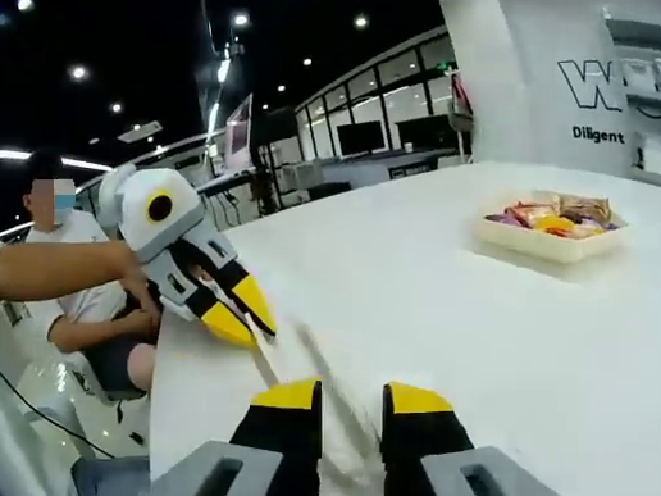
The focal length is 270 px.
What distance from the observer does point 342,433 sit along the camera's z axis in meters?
0.11

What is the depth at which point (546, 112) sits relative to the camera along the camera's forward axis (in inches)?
65.27

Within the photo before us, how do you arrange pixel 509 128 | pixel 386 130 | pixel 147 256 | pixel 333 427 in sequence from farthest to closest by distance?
pixel 386 130 → pixel 509 128 → pixel 147 256 → pixel 333 427

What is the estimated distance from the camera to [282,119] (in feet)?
8.13

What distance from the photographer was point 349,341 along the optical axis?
7.19 inches

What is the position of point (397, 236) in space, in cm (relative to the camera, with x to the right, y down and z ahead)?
(9.0, -1.6, 35.5)

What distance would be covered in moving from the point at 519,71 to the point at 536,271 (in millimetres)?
2560

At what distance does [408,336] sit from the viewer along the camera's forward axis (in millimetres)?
172

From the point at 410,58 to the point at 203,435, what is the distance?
4462 millimetres

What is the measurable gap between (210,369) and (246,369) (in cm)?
3.3

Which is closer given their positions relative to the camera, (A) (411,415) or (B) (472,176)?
(A) (411,415)

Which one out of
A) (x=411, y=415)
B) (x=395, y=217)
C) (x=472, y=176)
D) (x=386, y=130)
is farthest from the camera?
(x=386, y=130)

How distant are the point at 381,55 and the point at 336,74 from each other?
1.21 metres

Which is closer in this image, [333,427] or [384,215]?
[333,427]

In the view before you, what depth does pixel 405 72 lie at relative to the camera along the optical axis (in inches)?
134.55

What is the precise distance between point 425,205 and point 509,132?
7.478 feet

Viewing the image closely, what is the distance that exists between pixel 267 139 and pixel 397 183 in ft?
7.03

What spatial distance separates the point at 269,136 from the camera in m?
2.50

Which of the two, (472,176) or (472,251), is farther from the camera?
(472,176)

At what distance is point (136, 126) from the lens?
358.2 cm

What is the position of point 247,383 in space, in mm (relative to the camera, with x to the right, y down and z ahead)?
(-57, 90, 159)

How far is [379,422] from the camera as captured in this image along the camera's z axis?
0.11 metres

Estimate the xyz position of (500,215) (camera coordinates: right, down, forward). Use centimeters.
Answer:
(20.5, -4.1, 28.1)
